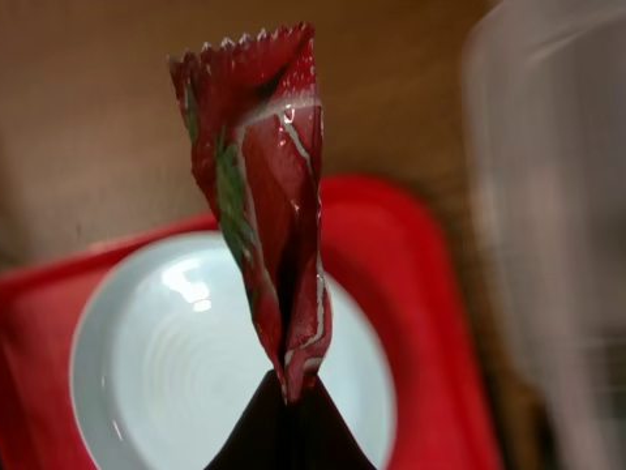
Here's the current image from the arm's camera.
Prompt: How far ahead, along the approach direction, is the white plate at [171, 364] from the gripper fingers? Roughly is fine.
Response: ~121 mm.

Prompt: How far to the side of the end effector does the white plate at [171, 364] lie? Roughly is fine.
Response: Left 71 mm.

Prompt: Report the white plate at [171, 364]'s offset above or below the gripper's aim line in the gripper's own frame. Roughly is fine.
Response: Down 101 mm.

